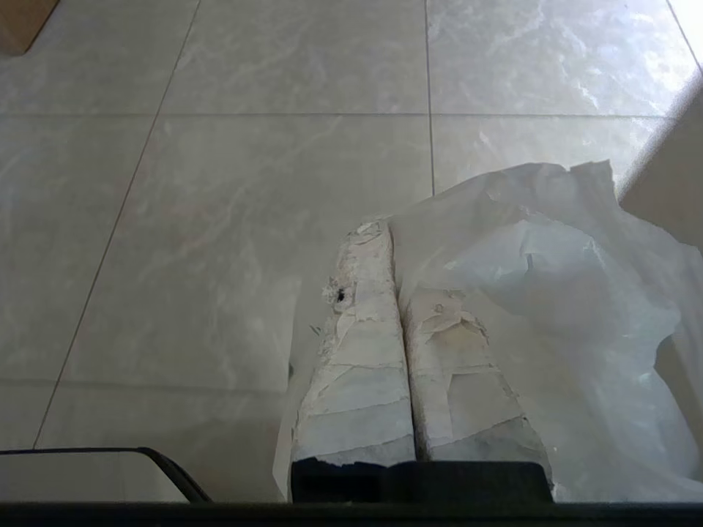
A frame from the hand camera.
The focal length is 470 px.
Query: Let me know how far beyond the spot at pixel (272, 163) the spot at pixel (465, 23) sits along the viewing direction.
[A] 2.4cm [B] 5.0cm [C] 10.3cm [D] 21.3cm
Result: D
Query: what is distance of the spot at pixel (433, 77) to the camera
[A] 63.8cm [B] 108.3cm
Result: B
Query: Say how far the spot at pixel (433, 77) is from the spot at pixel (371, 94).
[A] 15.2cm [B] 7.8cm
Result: A
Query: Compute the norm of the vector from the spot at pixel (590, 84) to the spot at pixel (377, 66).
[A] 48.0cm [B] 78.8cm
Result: A
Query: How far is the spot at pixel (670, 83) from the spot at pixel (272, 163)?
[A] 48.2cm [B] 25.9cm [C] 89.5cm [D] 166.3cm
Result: C
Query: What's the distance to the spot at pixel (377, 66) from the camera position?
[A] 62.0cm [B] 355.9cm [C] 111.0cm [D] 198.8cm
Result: C
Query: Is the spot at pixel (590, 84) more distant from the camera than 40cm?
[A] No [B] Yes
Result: B
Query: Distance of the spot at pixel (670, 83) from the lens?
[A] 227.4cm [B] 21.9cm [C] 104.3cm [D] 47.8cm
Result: C
